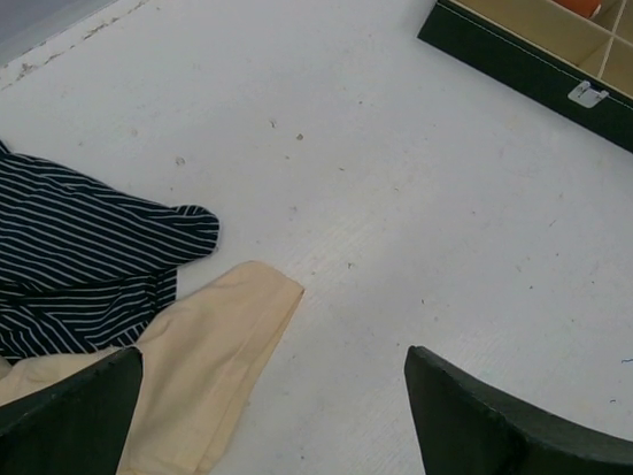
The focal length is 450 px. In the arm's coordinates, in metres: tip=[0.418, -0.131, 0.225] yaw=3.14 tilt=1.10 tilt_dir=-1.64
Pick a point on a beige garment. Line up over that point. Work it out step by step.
Beige garment: at (208, 345)
Going straight down, the gripper lands at: (253, 377)
Offset right in the picture ≈ -0.035 m
Offset up in the picture ≈ 0.022 m
Picture right, in the arm's axes = (cos(yaw), sin(yaw)) = (cos(3.14), sin(3.14)) = (-1.000, 0.002)
Picture up, in the arm's axes = (-sin(yaw), cos(yaw)) = (-0.002, -1.000)
Move = offset right · picture right + offset up · picture up = -0.035 · (-1.000, 0.002) + 0.022 · (-0.002, -1.000) = (0.035, -0.022) m
New position = tip + move = (0.418, -0.131) + (0.035, -0.022) = (0.453, -0.153) m
Distance to move = √(0.035² + (-0.022)²) = 0.041 m
Lined up to begin with (within 0.02 m)? 0.041 ≥ 0.02, so no
